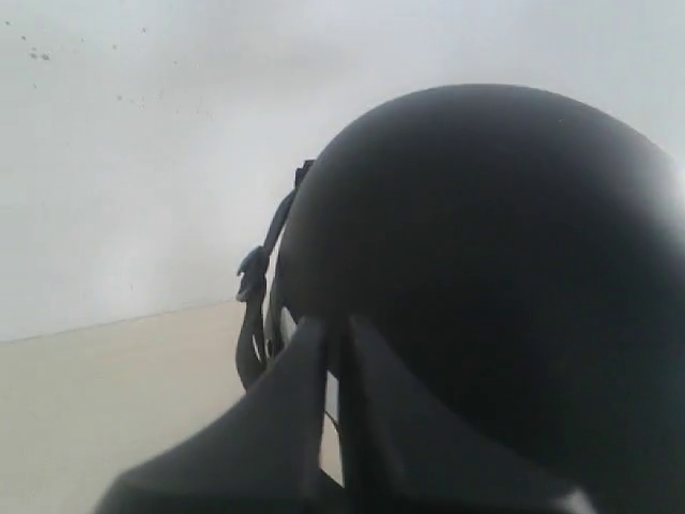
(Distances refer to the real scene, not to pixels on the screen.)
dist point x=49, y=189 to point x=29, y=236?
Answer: 6.1 centimeters
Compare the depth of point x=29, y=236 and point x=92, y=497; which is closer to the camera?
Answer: point x=92, y=497
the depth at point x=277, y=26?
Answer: 58.0 centimeters
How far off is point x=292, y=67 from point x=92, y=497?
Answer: 47.8 centimeters
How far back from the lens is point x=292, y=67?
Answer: 60.9 centimeters
